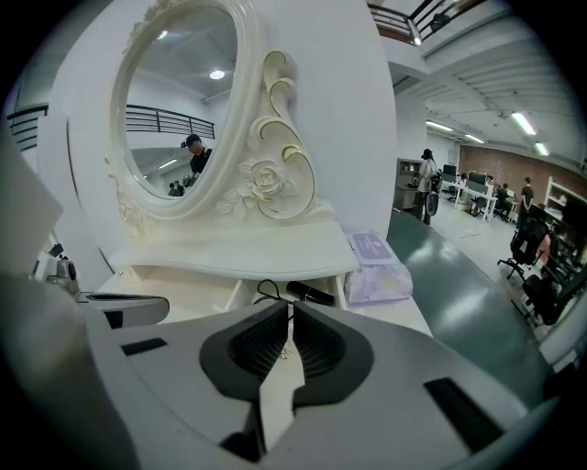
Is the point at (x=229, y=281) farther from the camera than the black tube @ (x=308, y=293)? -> yes
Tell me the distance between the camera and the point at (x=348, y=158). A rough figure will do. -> roughly 24 cm
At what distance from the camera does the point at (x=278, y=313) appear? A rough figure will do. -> roughly 9 cm
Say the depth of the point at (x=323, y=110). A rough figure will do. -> roughly 20 cm
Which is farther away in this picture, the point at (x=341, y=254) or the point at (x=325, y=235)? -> the point at (x=325, y=235)
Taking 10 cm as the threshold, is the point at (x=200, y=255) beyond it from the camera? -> yes
